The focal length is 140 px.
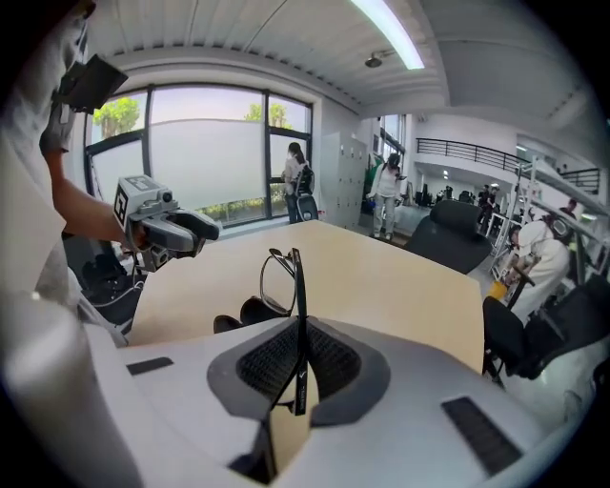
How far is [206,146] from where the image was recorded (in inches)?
61.95

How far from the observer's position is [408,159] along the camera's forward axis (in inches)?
161.49

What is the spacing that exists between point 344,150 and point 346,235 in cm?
207.5

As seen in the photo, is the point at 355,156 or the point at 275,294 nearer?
the point at 275,294

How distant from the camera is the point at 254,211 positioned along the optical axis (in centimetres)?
242.6

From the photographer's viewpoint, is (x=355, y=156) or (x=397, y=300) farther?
(x=355, y=156)

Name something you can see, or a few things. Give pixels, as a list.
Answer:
- glasses (278, 281)
- case (243, 312)

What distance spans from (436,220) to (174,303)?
4.150ft

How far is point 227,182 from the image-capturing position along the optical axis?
1.968m

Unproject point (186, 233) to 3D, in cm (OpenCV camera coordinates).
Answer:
(-15.5, -1.9, 16.1)

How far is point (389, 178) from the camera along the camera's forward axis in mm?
2039

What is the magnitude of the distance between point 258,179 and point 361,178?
6.418ft

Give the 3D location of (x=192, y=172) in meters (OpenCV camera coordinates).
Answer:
(-1.564, -1.060, 1.605)

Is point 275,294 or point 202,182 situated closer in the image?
point 275,294

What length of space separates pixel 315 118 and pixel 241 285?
3.060m

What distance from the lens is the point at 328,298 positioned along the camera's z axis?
367 mm

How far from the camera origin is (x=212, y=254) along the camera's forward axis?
58.0 cm

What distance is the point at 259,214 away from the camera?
2.515 metres
